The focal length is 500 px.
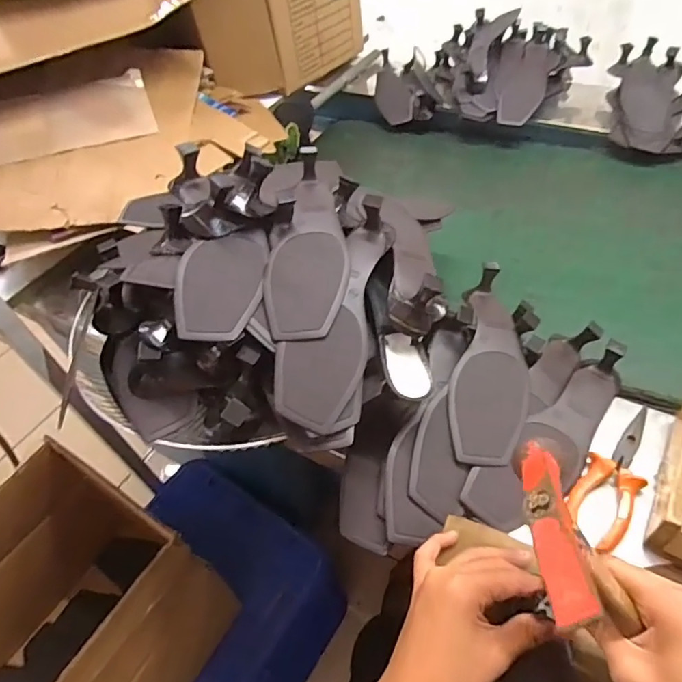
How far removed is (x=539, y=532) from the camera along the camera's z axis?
0.28 meters

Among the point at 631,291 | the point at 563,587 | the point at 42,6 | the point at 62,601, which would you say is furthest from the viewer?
the point at 62,601

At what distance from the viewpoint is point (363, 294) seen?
0.50 m

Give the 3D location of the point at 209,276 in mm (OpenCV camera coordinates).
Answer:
(-126, -64, 483)

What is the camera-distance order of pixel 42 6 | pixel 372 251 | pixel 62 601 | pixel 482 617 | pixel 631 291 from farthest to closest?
pixel 62 601, pixel 42 6, pixel 631 291, pixel 372 251, pixel 482 617

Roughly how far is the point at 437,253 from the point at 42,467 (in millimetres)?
696

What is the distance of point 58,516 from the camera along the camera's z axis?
0.88 metres

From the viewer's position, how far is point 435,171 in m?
0.93

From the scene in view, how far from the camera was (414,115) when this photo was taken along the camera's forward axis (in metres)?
1.04

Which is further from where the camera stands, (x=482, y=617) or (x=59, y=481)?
(x=59, y=481)

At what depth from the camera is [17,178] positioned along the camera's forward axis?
0.77 metres

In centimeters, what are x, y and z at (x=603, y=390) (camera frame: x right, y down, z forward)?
(29.1, 5.3, 54.1)

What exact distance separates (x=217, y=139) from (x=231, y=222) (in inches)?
16.06

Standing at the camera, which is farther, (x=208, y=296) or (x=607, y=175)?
(x=607, y=175)

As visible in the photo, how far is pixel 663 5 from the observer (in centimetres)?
144.8

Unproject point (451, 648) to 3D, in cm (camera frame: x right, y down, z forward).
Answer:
(7.2, 19.7, 33.2)

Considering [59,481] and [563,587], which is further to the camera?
[59,481]

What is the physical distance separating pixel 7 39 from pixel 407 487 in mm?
937

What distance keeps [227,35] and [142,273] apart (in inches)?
28.13

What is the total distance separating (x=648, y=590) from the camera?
29.8 centimetres

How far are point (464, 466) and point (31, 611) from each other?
84.3 centimetres

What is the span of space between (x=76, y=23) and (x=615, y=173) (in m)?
0.98

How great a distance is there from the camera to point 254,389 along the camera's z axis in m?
0.49
